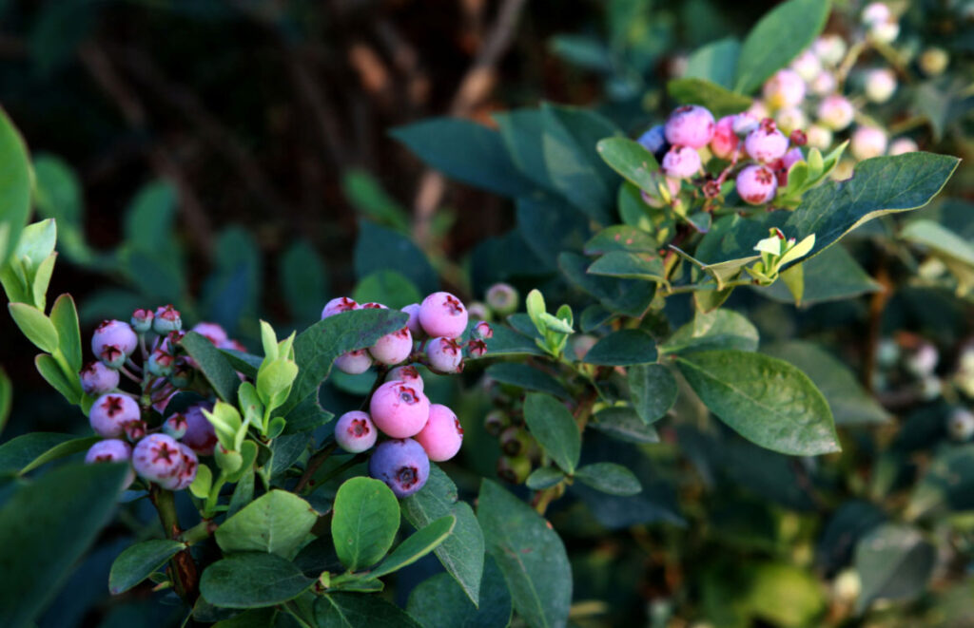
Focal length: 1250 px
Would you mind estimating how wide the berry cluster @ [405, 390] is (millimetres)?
28 millimetres wide.

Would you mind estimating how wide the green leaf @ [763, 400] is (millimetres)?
20 millimetres wide.

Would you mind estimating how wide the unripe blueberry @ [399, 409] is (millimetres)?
12 millimetres wide.

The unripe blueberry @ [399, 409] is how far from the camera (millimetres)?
Roughly 262 millimetres.

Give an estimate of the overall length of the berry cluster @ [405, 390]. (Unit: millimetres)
Best guess, 42 millimetres.

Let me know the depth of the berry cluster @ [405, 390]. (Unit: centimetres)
26.4 centimetres or so.

